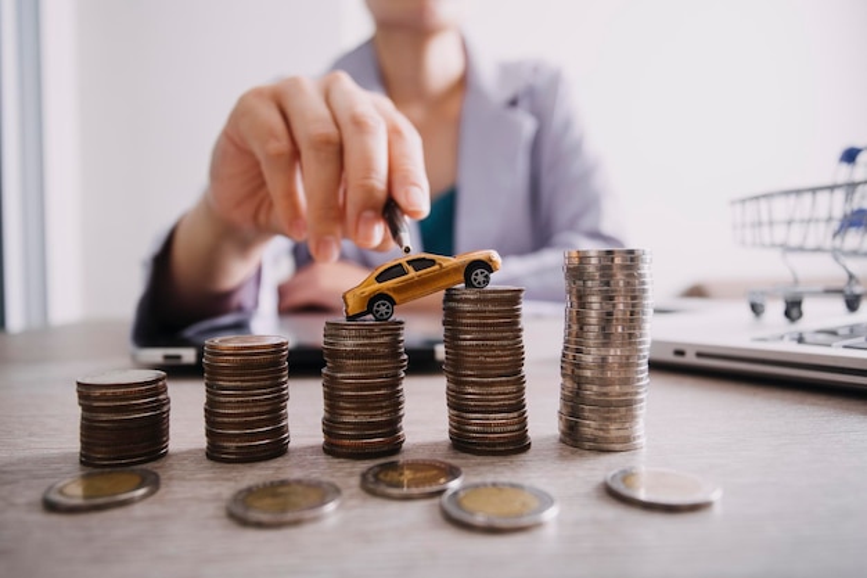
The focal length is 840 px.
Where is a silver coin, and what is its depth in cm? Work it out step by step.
Location: (499, 506)
Opposite edges: (441, 505), (557, 508)
Span in pixels = sqrt((557 - 441)**2 + (508 - 505)**2) = 116 px
Real span ~ 2.6 cm
Distance = focal length * real span / span in pixels = 840 * 2.6 / 116 = 18.8 cm
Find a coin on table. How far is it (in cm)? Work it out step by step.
Location: (101, 489)
Opposite edges: (42, 501), (158, 480)
Span in pixels = sqrt((158 - 42)**2 + (501 - 480)**2) = 118 px
Real span ~ 2.8 cm
Distance = focal length * real span / span in pixels = 840 * 2.8 / 118 = 19.9 cm
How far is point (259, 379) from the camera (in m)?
0.226
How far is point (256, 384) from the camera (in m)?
0.225
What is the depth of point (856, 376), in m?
0.262
